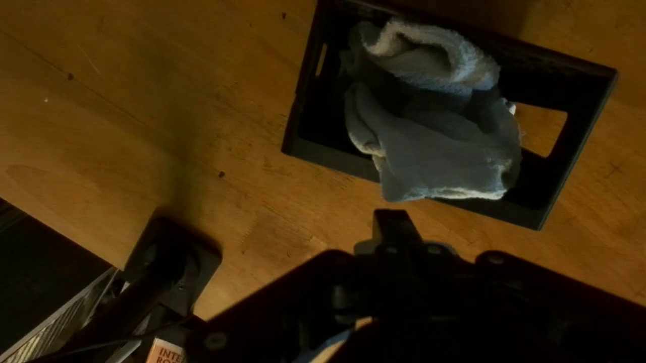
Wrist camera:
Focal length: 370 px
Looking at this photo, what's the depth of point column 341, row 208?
13.1 in from the camera.
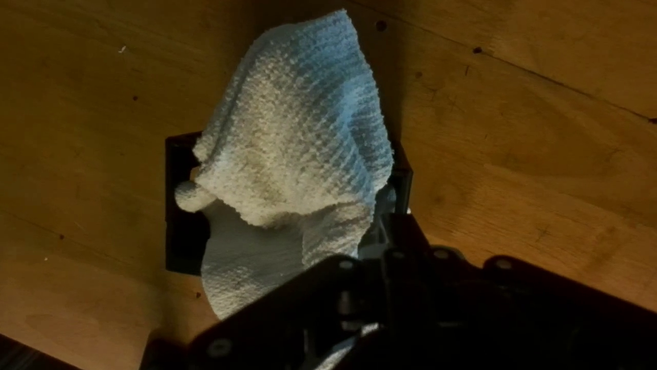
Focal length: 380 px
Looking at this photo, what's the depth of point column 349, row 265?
4.7 in from the camera.
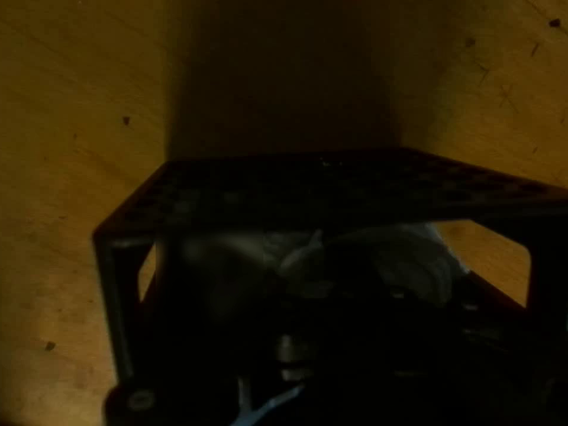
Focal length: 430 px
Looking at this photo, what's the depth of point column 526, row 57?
9.4 in from the camera.
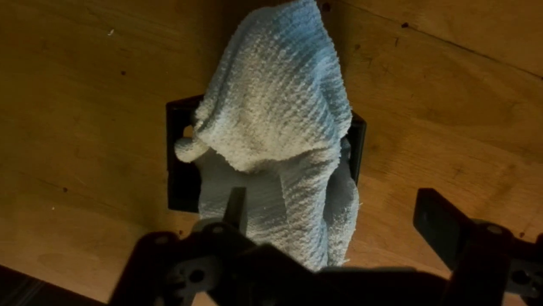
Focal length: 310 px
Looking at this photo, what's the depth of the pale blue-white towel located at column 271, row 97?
7.1 in from the camera.
